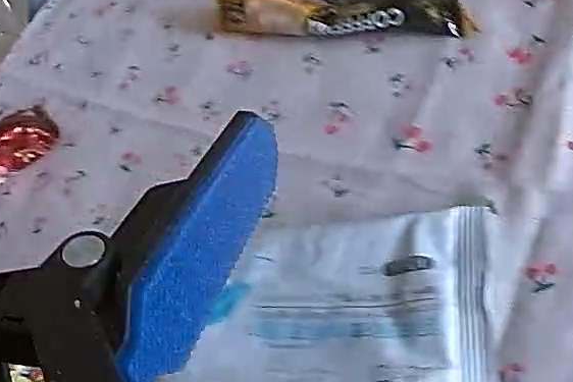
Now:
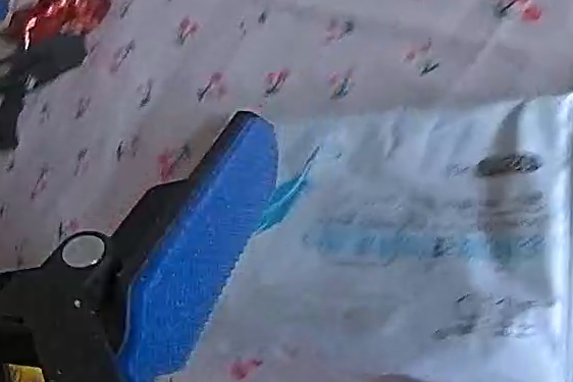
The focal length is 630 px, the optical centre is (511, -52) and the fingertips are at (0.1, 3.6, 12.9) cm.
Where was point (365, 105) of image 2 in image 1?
[290, 224]
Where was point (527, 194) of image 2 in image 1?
[424, 286]
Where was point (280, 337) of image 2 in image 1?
out of view
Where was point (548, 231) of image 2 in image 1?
[442, 314]
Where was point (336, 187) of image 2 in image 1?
[271, 289]
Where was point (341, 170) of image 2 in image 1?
[274, 276]
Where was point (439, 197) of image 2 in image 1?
[354, 292]
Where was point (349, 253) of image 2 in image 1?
[285, 339]
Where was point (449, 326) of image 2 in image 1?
out of view
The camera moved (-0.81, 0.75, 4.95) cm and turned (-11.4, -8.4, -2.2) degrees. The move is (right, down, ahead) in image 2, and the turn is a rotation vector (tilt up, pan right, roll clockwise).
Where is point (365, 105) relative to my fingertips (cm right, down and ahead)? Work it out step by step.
In image 1: (290, 224)
Lens distortion: too large to triangulate
Depth by eye ≈ 20.9 cm
Right of the camera ≈ -5.1 cm
Down from the camera ≈ 5.5 cm
From the fingertips = (right, down, depth) − fingertips = (-5.1, 5.5, 20.9) − (0.1, 3.6, 12.9) = (-5.2, 1.9, 8.0) cm
Would the fingertips close on that exact spot? no
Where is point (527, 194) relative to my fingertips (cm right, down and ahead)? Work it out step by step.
In image 1: (424, 286)
Lens distortion: too large to triangulate
Depth by eye ≈ 16.1 cm
Right of the camera ≈ 0.4 cm
Down from the camera ≈ 6.7 cm
From the fingertips = (right, down, depth) − fingertips = (0.4, 6.7, 16.1) − (0.1, 3.6, 12.9) = (0.3, 3.1, 3.2) cm
Would the fingertips close on that exact spot? no
